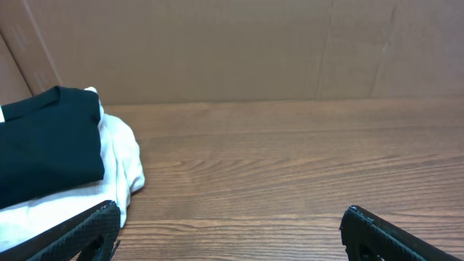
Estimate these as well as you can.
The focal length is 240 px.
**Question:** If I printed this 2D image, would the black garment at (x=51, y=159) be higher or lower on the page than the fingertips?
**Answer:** higher

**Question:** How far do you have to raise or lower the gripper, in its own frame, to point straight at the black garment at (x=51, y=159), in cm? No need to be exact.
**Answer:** 6cm down

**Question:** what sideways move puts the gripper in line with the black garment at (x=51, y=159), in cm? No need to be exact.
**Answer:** 19cm left

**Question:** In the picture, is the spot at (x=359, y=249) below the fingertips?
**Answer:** yes

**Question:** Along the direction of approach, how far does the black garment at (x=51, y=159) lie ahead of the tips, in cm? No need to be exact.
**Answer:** 14cm

